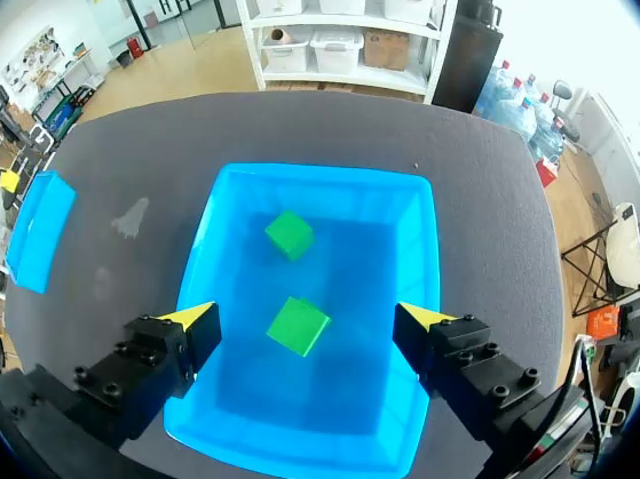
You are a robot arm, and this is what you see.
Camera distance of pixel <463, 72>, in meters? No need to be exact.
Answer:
0.97m
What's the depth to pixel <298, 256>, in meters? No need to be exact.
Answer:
0.22m
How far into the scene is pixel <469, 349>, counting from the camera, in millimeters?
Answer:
64mm
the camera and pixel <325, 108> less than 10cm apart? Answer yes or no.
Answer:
no
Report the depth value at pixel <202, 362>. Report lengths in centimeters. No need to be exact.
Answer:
8cm
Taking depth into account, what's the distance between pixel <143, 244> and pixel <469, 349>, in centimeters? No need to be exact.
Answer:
32cm
